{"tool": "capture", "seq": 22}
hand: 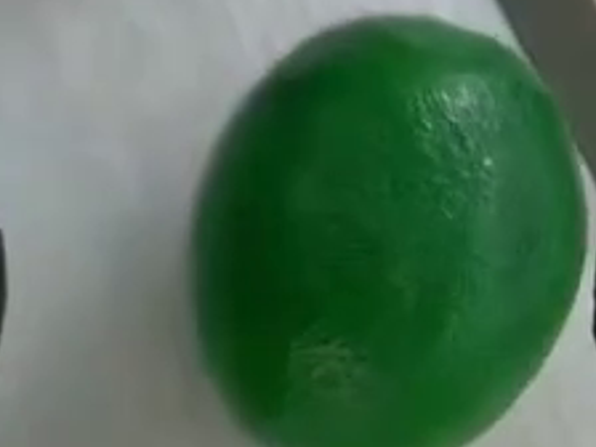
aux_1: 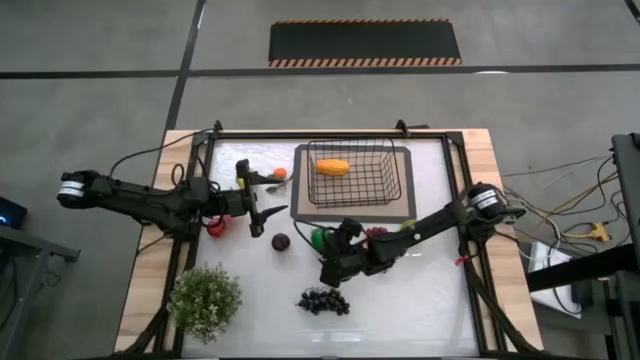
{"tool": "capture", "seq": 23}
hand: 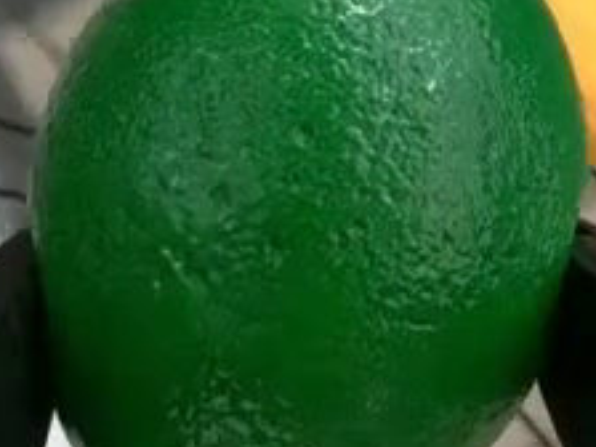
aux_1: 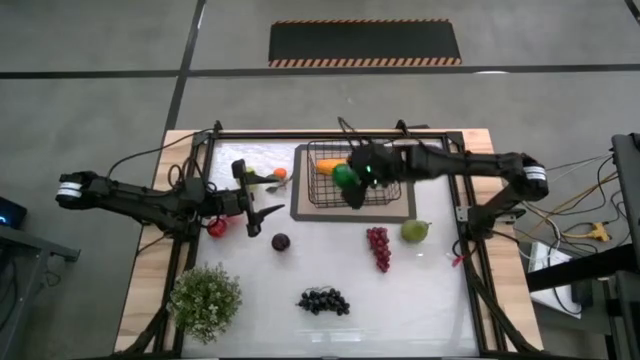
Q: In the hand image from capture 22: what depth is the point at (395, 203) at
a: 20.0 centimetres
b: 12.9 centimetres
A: b
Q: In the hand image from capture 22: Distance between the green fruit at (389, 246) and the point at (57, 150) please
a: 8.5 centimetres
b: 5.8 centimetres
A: a
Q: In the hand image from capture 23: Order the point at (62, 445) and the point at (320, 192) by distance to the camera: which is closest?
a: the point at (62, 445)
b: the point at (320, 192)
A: b
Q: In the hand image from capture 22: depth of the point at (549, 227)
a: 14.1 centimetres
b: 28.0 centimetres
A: a
